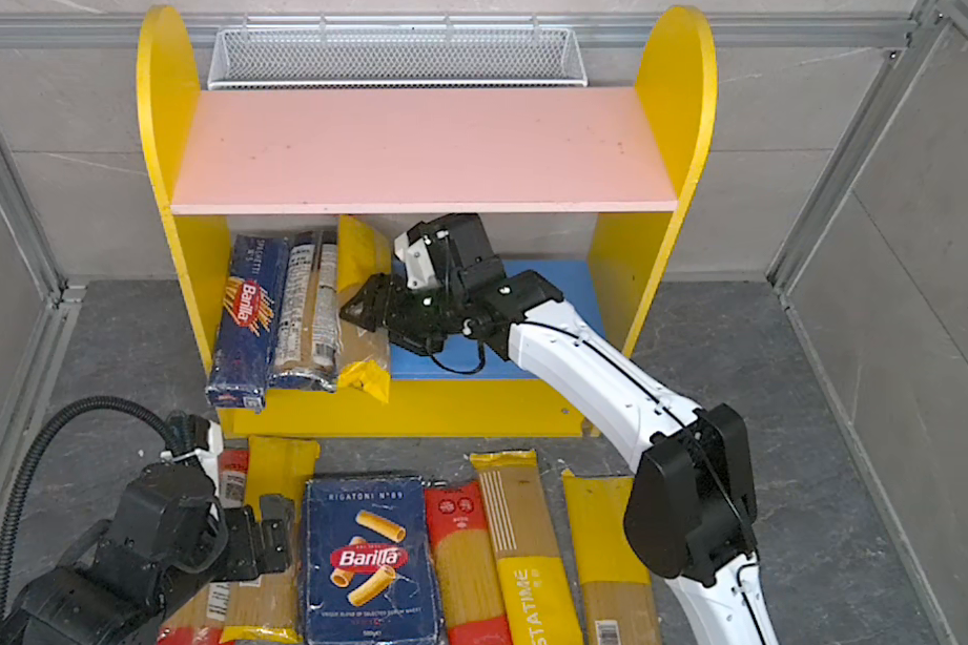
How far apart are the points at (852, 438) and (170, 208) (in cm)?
99.0
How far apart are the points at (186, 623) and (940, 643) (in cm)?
89.0
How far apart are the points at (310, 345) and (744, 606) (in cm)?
52.5
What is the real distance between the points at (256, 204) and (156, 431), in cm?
24.1
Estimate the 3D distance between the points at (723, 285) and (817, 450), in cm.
31.4
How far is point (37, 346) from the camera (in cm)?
121.0
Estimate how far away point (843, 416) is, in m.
1.127
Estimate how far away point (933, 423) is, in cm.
97.4
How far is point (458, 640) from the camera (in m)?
0.850
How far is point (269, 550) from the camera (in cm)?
67.5
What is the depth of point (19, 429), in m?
1.082
